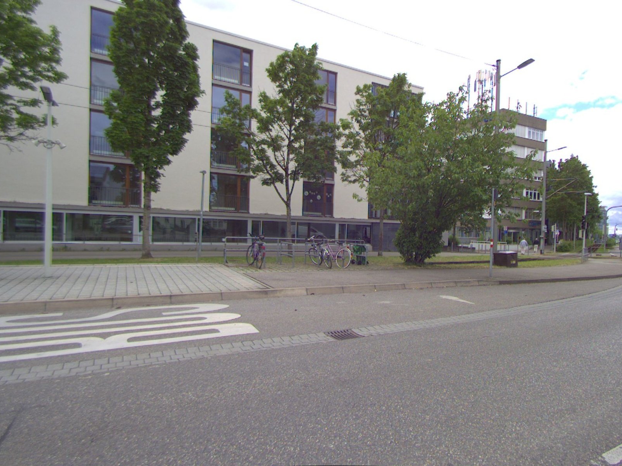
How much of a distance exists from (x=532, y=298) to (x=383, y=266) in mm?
5183

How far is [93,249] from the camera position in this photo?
19.9 m

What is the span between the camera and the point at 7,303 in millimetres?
6733

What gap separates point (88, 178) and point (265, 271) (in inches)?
636

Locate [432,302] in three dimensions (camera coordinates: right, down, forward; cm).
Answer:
(276, 150, 848)

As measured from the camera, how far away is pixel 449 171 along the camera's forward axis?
12.3m

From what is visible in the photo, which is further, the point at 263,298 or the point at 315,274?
the point at 315,274

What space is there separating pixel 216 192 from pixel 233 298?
20.7 meters

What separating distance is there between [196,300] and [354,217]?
2122 cm

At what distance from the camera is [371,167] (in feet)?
47.9

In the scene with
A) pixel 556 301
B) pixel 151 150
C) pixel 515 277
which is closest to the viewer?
pixel 556 301

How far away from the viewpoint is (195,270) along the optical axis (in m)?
11.1

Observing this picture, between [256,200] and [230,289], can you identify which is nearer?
[230,289]

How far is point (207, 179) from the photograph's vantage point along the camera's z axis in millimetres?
24840

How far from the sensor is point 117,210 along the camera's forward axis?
21684mm

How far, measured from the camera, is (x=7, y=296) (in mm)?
7080

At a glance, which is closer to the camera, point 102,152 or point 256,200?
point 102,152

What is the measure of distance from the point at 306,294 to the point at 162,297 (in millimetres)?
3012

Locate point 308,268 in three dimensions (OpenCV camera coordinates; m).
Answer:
(-0.07, 1.09, 12.34)

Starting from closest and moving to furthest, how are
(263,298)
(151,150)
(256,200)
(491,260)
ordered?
(263,298), (151,150), (491,260), (256,200)

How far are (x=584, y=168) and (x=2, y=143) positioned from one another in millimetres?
66783

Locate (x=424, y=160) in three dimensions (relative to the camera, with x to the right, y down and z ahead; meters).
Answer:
(4.25, -2.61, 14.00)

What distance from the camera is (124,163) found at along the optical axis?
23.0 metres
